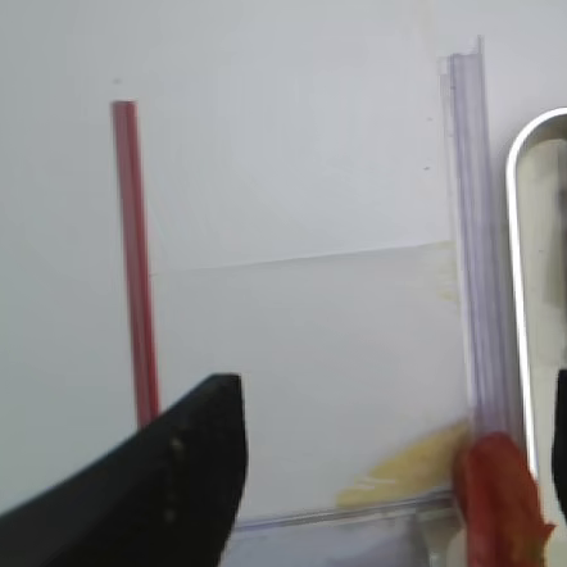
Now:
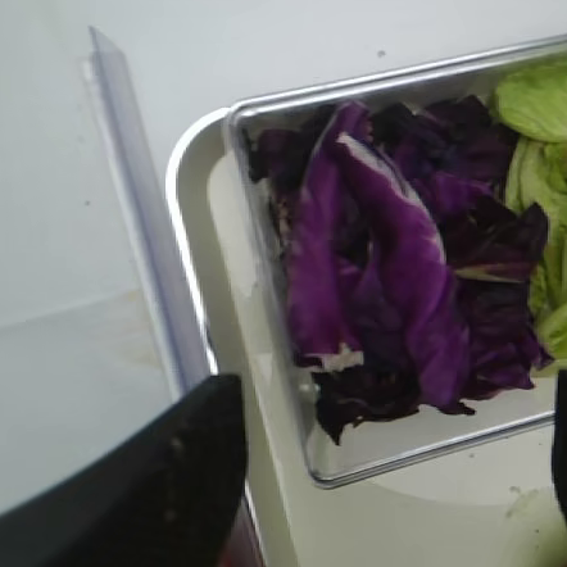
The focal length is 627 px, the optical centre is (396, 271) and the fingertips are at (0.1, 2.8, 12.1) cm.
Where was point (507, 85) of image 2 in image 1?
out of view
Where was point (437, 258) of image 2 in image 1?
out of view
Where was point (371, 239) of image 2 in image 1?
out of view
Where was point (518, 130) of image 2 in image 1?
out of view
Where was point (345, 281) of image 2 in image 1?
out of view
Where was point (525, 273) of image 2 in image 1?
out of view
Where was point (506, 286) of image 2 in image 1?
out of view
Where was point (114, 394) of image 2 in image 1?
[420, 319]
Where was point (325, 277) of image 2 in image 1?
out of view
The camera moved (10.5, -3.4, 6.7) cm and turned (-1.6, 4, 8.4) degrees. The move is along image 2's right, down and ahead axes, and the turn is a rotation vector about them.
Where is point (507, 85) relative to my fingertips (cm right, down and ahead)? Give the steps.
Same point in image 1: out of view, so can't triangulate
Depth ≈ 24.2 cm
Right of the camera = (x - centre x) · depth / focal length = (507 - 396) · 24.2 / 627 = 4.3 cm
Down from the camera = (y - centre y) · depth / focal length = (85 - 271) · 24.2 / 627 = -7.2 cm
From the fingertips = (right, down, depth) - fingertips = (4.3, -7.2, 24.2) - (0.1, 2.8, 12.1) = (4.2, -10.0, 12.1) cm
Between the fingers? no
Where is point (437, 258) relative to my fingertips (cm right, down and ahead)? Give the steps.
Same point in image 1: out of view, so can't triangulate
Depth ≈ 23.0 cm
Right of the camera = (x - centre x) · depth / focal length = (437 - 396) · 23.0 / 627 = 1.5 cm
Down from the camera = (y - centre y) · depth / focal length = (258 - 271) · 23.0 / 627 = -0.5 cm
From the fingertips = (right, down, depth) - fingertips = (1.5, -0.5, 23.0) - (0.1, 2.8, 12.1) = (1.4, -3.3, 10.9) cm
Between the fingers? no
